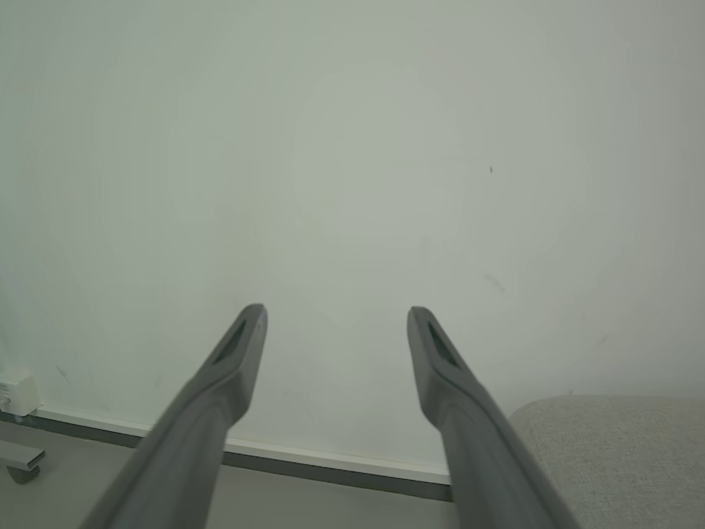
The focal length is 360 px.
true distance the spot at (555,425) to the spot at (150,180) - 67 cm
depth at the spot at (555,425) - 38 cm
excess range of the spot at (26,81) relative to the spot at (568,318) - 8 cm
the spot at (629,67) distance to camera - 44 cm
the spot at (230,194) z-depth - 58 cm
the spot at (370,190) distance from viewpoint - 53 cm
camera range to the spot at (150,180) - 60 cm
